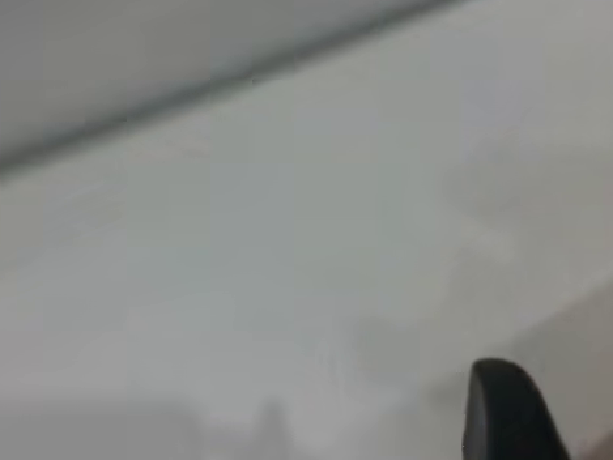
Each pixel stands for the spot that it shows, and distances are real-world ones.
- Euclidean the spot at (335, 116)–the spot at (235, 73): 5.1 centimeters
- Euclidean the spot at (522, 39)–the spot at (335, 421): 22.0 centimeters
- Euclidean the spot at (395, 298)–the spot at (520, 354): 5.9 centimeters
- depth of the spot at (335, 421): 31.7 centimeters
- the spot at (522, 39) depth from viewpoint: 41.1 centimeters
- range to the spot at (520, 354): 34.4 centimeters
